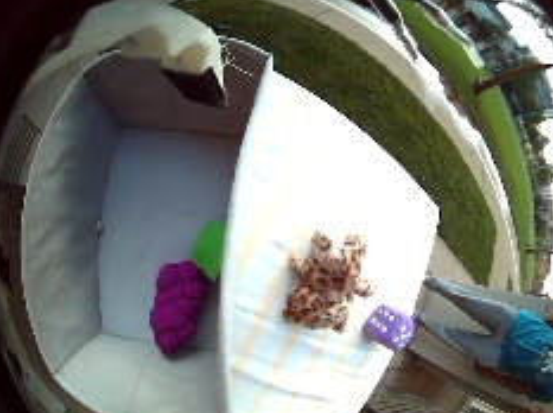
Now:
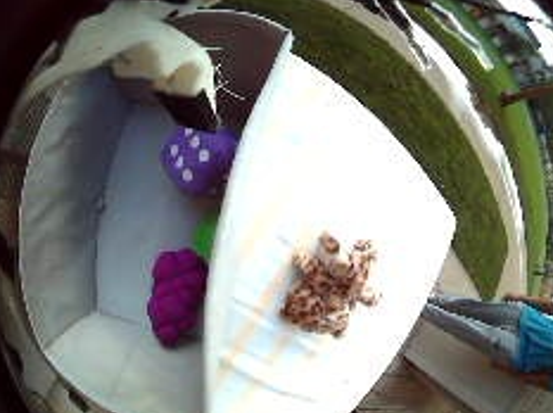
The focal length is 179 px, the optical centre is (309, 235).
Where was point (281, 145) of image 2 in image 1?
[268, 157]
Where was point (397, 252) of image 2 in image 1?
[385, 246]
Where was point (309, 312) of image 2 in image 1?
[310, 308]
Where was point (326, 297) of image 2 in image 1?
[324, 293]
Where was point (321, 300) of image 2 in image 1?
[320, 295]
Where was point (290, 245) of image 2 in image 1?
[286, 249]
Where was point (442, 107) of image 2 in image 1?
[417, 103]
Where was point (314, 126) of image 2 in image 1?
[297, 136]
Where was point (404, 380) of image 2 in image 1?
[410, 371]
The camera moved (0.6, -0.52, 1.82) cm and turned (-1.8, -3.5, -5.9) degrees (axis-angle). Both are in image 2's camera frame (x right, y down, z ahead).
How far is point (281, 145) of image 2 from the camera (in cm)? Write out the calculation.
Match in image 1: (268, 157)
Lens distortion: too large to triangulate
Depth ≈ 23.9 cm
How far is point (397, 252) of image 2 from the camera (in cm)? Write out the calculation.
Match in image 1: (385, 246)
Lens distortion: too large to triangulate
Depth ≈ 32.6 cm
